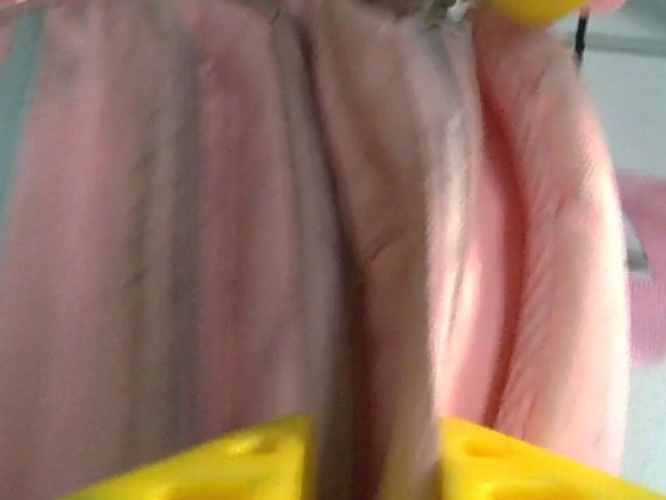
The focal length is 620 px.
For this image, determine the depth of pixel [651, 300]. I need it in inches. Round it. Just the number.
8
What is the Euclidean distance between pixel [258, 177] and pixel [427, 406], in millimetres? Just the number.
94
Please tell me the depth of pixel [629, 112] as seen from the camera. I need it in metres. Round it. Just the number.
0.24
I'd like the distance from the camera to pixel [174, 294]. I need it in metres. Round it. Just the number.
0.17
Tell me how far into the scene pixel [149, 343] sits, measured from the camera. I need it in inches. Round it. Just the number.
6
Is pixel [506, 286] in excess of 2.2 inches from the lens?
yes
